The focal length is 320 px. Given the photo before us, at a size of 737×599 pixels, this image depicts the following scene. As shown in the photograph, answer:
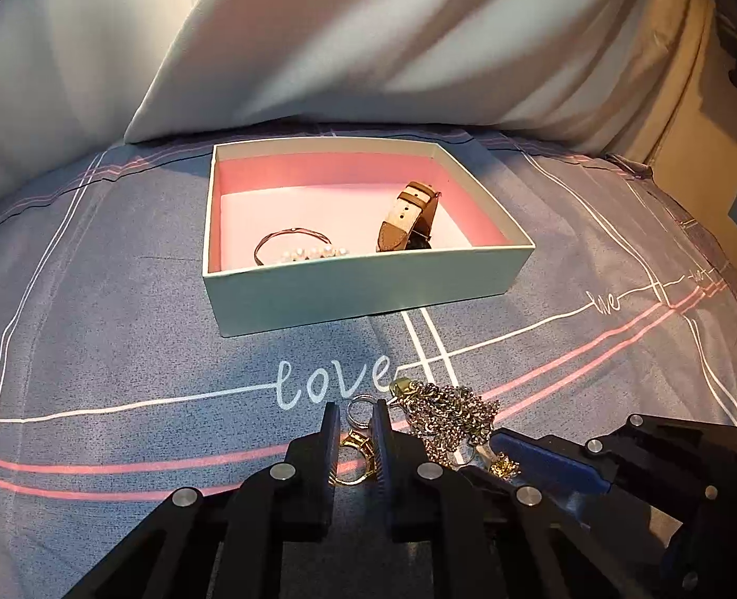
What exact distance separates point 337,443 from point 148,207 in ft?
0.863

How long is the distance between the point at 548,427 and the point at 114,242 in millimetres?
336

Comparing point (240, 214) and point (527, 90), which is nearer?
point (240, 214)

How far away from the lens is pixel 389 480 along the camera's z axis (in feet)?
0.243

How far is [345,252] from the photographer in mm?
219

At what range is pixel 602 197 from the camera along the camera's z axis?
1.302ft

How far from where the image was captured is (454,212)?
0.272 m

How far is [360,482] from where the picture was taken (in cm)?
12.4

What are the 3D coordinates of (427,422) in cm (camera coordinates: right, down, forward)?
(3.0, 6.1, 15.1)

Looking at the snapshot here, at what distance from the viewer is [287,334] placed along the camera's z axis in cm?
16.9

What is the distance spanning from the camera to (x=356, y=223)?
24.7 cm

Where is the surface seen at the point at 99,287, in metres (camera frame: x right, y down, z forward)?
(-0.188, -0.013, 0.168)

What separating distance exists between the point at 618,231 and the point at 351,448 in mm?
420

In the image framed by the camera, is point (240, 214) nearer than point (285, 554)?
No

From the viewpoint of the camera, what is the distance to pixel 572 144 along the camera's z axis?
540 millimetres

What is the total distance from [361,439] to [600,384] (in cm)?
16.7

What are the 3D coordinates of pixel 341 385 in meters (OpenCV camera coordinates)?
(-0.013, 0.042, 0.154)

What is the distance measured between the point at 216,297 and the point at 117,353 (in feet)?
0.252

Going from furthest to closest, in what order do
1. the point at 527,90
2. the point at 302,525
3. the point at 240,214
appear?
1. the point at 527,90
2. the point at 240,214
3. the point at 302,525

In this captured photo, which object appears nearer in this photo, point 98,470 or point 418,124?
point 98,470

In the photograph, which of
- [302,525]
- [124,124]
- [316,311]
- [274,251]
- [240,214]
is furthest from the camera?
[124,124]

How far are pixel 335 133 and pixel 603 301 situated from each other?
341 millimetres

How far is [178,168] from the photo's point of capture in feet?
0.907
